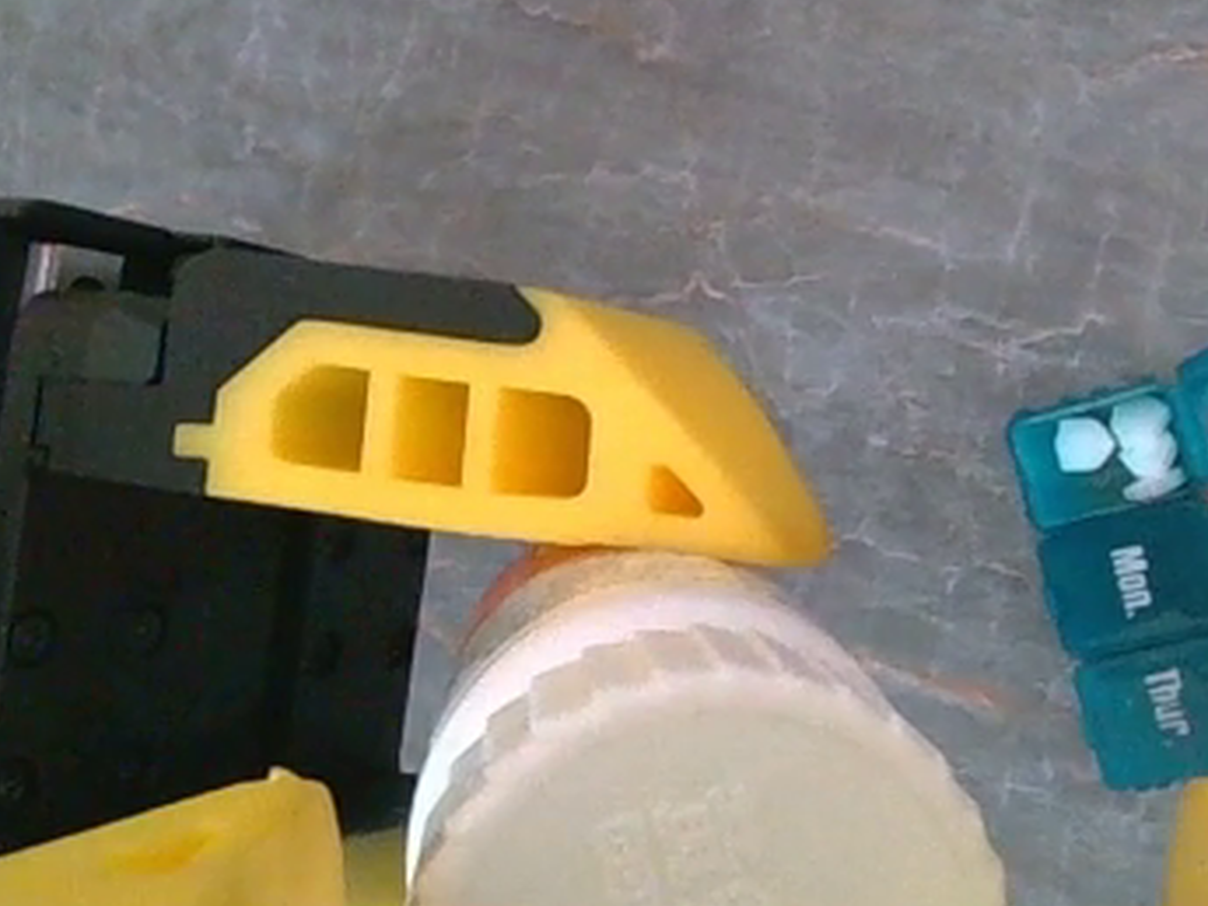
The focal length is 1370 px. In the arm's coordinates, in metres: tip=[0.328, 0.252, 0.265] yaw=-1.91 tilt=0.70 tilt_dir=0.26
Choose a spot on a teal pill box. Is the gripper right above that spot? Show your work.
Teal pill box: pixel (1146, 568)
Going straight down, the gripper lands at: (754, 845)
Offset right in the image ≈ -0.011 m, ignoring height (the point only appears right of the landing spot because of the viewpoint)
Offset up in the image ≈ 0.006 m
Image right, in the arm's axes = (cos(yaw), sin(yaw)) = (cos(-1.91), sin(-1.91)) = (-0.333, -0.943)
Image up, in the arm's axes = (-sin(yaw), cos(yaw)) = (0.943, -0.333)
Move = offset right * image right + offset up * image up = -0.011 * (-0.333, -0.943) + 0.006 * (0.943, -0.333) = (0.009, 0.008) m
Goal = tip + move = (0.328, 0.252) + (0.009, 0.008) = (0.337, 0.260) m
Distance to move = sqrt(0.009^2 + 0.008^2) = 0.012 m
Lined up (within 0.02 m)? 0.012 < 0.02, so yes
